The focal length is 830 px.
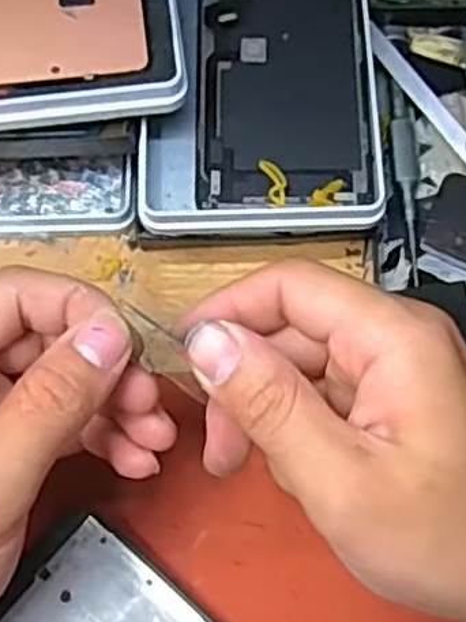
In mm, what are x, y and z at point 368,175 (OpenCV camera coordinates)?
(57, -57, 346)

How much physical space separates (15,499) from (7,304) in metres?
0.061

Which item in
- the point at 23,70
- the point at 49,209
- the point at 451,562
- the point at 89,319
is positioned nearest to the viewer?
the point at 451,562

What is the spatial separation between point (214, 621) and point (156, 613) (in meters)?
0.022

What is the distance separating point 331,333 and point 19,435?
9.3cm

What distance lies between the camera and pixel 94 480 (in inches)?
12.94

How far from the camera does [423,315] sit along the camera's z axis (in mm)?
234

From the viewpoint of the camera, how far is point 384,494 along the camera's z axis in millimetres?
220

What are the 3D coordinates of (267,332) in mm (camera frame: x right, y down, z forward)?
(11, 7, 260)

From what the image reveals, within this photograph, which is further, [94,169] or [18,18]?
[94,169]

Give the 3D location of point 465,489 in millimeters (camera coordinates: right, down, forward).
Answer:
(63, 48, 221)

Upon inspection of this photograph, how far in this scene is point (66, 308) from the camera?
0.258 metres

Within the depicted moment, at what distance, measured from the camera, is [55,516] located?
0.323m

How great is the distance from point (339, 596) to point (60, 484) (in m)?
0.116

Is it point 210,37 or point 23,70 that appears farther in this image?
point 210,37

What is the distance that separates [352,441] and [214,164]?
16.1 cm

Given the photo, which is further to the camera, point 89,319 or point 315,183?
point 315,183

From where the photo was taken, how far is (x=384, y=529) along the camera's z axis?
0.221m

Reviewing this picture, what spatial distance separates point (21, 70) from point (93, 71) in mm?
27

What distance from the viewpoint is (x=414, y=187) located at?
370mm

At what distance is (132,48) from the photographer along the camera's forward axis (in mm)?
325

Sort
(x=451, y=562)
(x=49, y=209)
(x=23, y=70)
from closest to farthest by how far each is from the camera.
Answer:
(x=451, y=562)
(x=23, y=70)
(x=49, y=209)

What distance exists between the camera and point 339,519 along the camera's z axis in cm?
22.2
